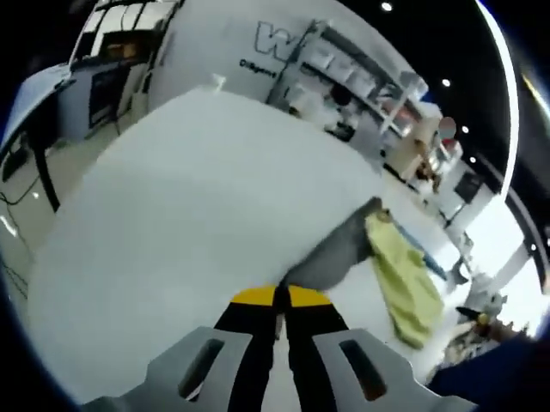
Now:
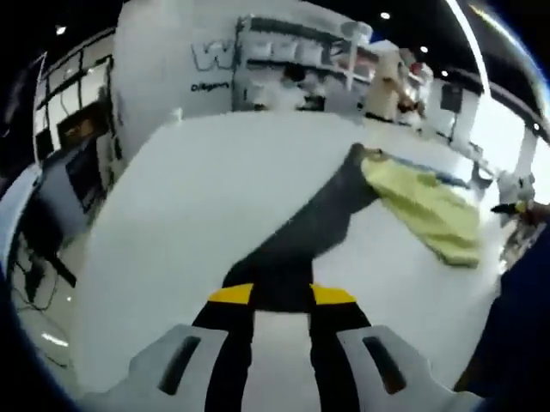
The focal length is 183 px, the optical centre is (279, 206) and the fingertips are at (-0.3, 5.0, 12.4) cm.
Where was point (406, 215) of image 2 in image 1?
[385, 280]
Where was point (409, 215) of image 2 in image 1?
[387, 282]
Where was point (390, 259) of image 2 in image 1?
[359, 314]
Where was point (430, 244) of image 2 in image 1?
[393, 314]
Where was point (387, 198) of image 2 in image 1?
[376, 259]
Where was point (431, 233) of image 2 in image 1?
[396, 306]
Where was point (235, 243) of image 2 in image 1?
[240, 246]
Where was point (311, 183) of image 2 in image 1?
[325, 217]
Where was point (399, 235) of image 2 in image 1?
[373, 296]
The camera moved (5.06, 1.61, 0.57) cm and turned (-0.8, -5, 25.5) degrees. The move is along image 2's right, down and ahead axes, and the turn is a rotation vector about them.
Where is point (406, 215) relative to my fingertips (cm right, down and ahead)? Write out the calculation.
In image 1: (385, 280)
Lens distortion: too large to triangulate
Depth by eye ≈ 25.9 cm
Right of the camera ≈ 21.9 cm
Down from the camera ≈ 1.5 cm
Offset = (right, down, depth) − fingertips = (21.9, 1.5, 25.9) − (-0.3, 5.0, 12.4) = (22.2, -3.5, 13.5) cm
If I closed now, would that point be between the fingertips? no
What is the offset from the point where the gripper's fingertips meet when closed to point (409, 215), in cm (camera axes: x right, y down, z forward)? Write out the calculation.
In image 1: (387, 282)
Lens distortion: too large to triangulate
Depth by eye ≈ 25.7 cm
Right of the camera ≈ 22.4 cm
Down from the camera ≈ 1.6 cm
Offset = (right, down, depth) − fingertips = (22.4, 1.6, 25.7) − (-0.3, 5.0, 12.4) = (22.7, -3.4, 13.3) cm
If I closed now, would that point be between the fingertips? no
